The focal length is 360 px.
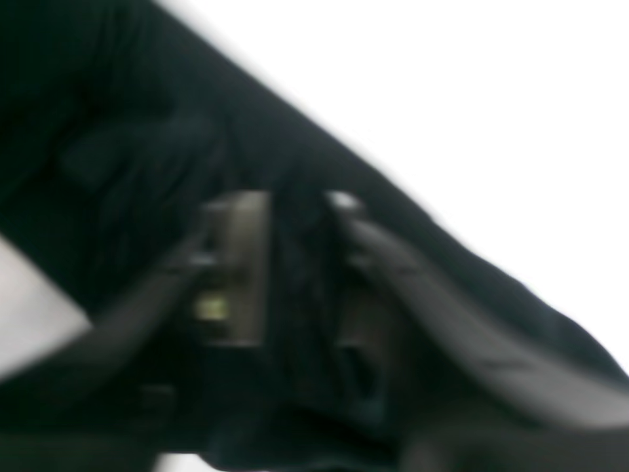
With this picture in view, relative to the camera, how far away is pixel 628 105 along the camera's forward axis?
0.28m

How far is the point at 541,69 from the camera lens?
27.5 cm

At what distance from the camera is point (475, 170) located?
0.27 m

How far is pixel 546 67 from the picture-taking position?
275 millimetres

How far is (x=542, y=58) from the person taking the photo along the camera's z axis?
0.905ft

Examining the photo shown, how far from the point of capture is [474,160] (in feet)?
0.87

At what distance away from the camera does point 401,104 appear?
10.52 inches

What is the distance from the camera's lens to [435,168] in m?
0.26
